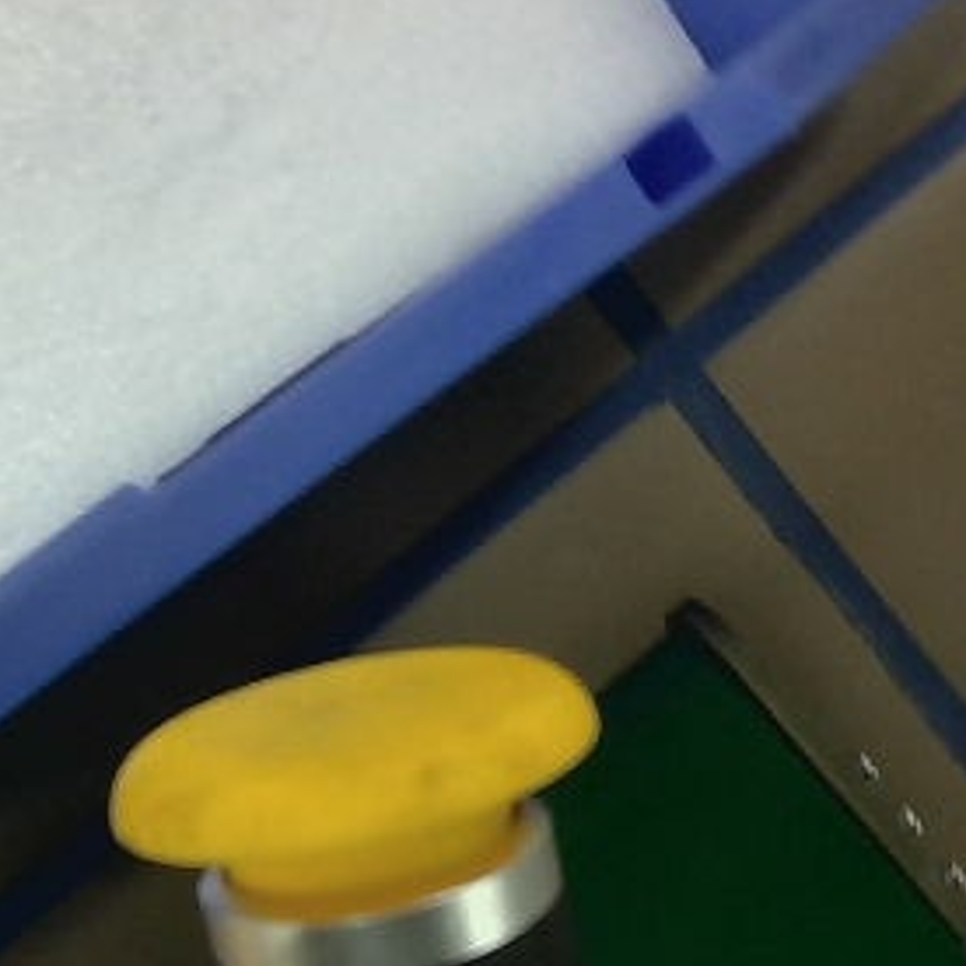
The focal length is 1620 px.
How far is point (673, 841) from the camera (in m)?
0.292
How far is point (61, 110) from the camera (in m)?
0.307
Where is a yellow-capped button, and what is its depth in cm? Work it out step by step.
Position in the image: (355, 782)
Edge pixels: (119, 839), (598, 733)
Apparent size = √((598 − 119)² + (839 − 733)²) = 491 px
Actual size ≈ 4.4 cm
Distance = focal length × actual size ÷ apparent size = 1620 × 4.4 ÷ 491 = 14.5 cm
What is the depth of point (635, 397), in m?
0.354
